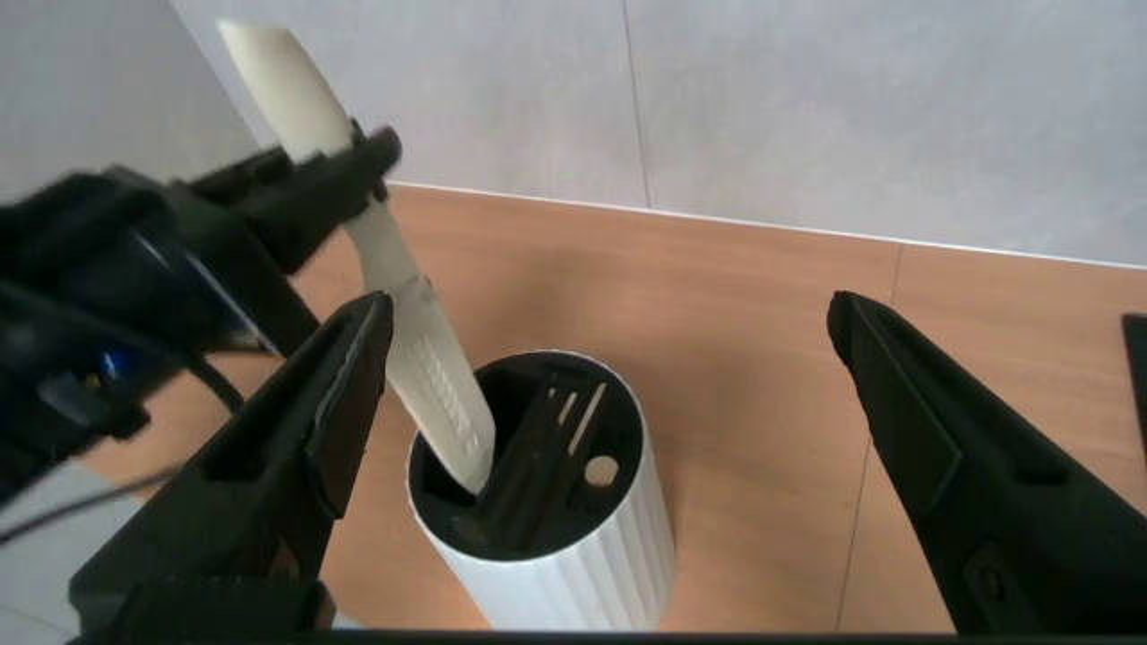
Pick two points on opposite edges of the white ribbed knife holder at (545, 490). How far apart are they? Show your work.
True size ≈ 14.9 cm
Opposite edges: (409, 490), (660, 490)
Apparent size = 660 − 409 = 251 px
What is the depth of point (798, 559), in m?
0.463
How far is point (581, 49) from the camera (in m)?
0.686
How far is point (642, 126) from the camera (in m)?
0.730
